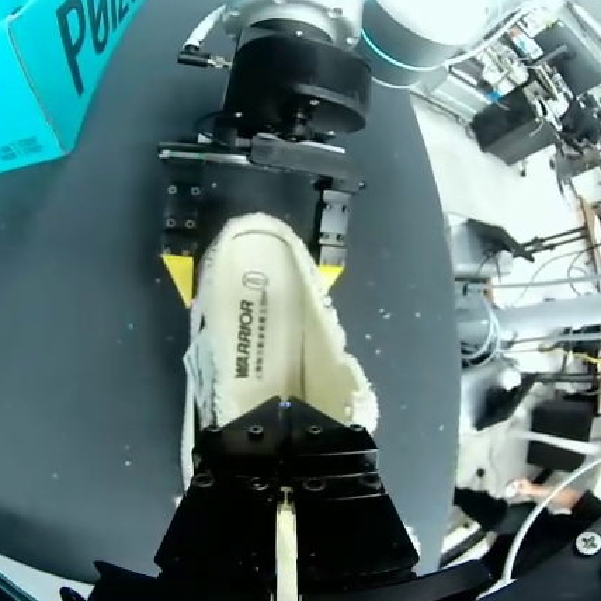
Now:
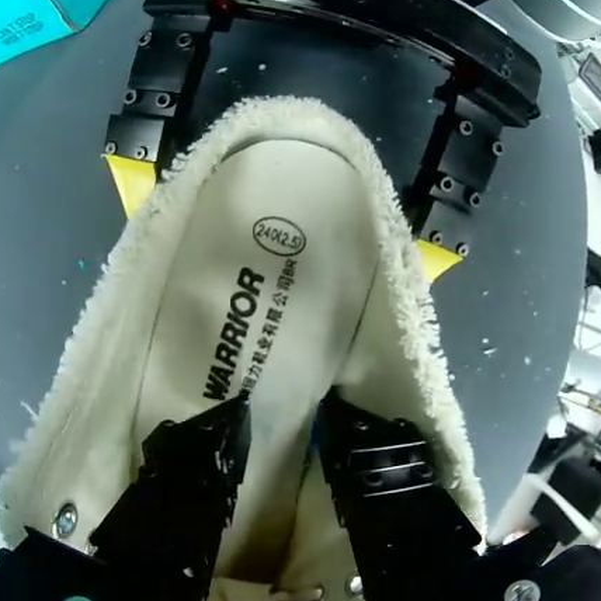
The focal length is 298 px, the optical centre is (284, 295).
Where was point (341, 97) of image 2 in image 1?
[266, 195]
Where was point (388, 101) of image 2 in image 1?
[288, 189]
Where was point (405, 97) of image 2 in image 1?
[298, 183]
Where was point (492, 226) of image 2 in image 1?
[365, 244]
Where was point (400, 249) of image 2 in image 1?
[312, 270]
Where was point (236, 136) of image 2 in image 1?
[228, 236]
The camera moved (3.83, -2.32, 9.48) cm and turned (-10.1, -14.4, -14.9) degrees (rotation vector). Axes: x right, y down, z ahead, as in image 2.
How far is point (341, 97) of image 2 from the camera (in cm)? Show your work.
In image 1: (266, 195)
Lens distortion: too large to triangulate
Depth: about 11.5 cm
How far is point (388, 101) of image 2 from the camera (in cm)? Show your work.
In image 1: (288, 189)
Lens distortion: too large to triangulate
Depth: about 11.6 cm
